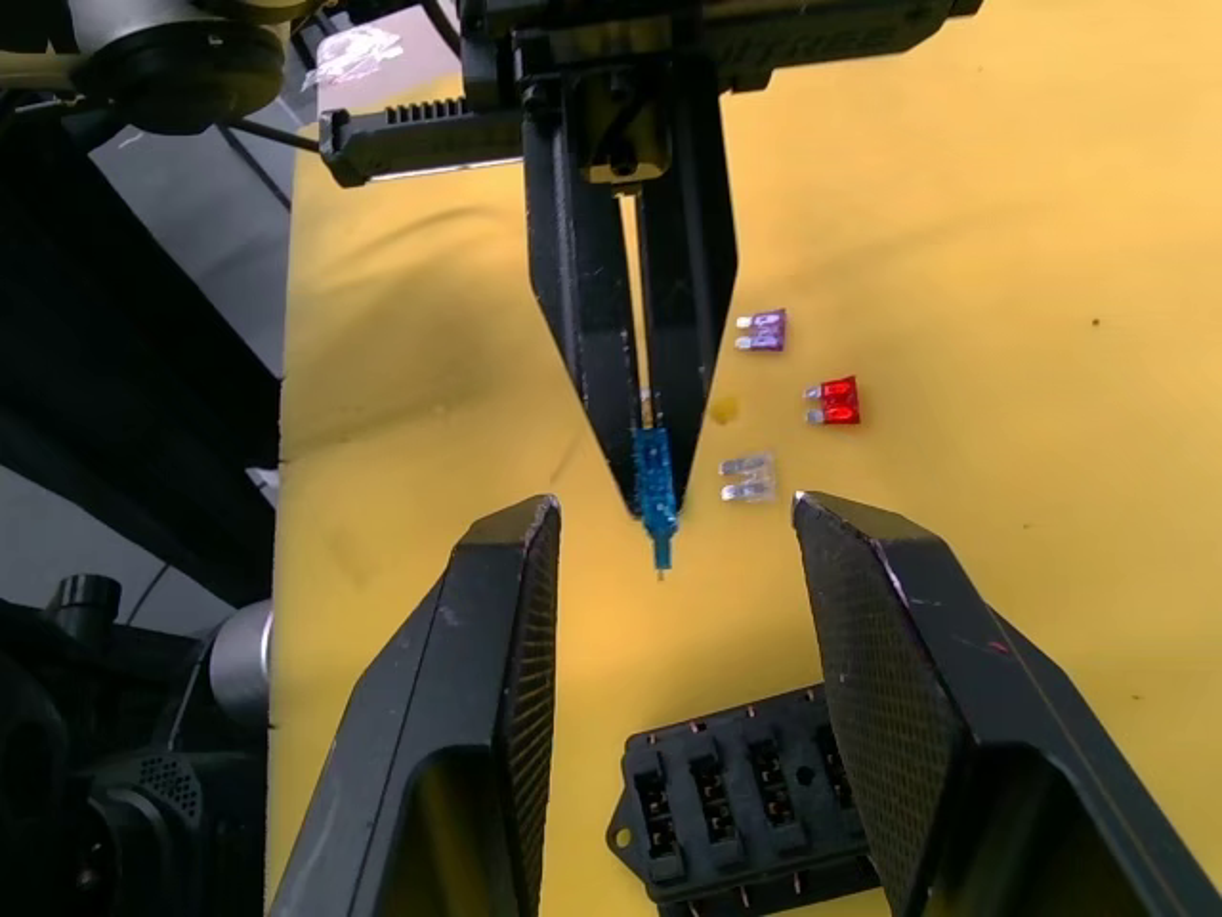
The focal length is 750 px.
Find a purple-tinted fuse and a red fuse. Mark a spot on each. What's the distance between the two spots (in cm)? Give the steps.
Purple-tinted fuse: pixel (760, 333), depth ≈ 29.0 cm
Red fuse: pixel (835, 394), depth ≈ 26.5 cm
Difference across the image ≈ 3.4 cm
Depth difference = 29.0 - 26.5 = 2.5 cm
Total distance = sqrt(difference across the image^2 + depth difference^2) = sqrt(3.4^2 + 2.5^2) = 4.2 cm
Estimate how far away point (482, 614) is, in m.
0.07
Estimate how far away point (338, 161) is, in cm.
14.6
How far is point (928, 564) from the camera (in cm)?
7.4
